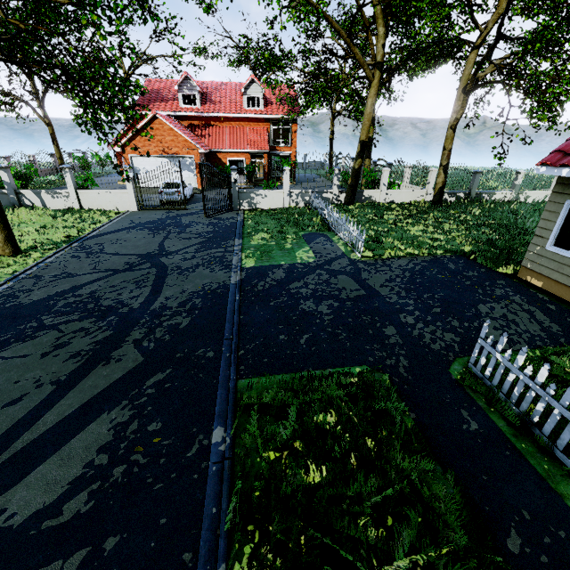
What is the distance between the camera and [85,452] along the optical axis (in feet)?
13.2

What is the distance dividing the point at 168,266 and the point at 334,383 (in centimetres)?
747

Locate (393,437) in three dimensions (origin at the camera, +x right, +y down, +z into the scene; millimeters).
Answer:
(1593, 2248, 4195)

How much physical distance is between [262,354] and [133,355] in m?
2.64

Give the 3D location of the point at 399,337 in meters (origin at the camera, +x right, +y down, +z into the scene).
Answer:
(2.55, 1.16, 6.36)

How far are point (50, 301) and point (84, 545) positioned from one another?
21.9ft

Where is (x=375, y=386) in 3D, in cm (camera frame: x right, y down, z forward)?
(156, 174, 491)

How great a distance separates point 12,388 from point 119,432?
243 cm

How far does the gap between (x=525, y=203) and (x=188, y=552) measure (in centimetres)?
2431

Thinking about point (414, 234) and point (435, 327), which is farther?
point (414, 234)

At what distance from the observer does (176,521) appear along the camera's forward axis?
3324mm

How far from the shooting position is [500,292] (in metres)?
8.11

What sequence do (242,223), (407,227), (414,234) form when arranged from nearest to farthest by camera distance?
1. (414,234)
2. (407,227)
3. (242,223)

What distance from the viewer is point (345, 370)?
5.45m

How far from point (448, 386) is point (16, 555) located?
6212 mm

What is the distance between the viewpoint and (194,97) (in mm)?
27078

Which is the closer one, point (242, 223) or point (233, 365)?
point (233, 365)

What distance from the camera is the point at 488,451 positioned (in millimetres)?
4012

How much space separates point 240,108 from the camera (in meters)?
27.9

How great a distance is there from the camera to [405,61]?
64.9 feet

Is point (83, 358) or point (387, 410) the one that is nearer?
point (387, 410)

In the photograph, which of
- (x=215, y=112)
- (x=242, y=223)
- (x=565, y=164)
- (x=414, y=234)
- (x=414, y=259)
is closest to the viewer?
(x=565, y=164)

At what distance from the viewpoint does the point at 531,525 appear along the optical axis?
323cm
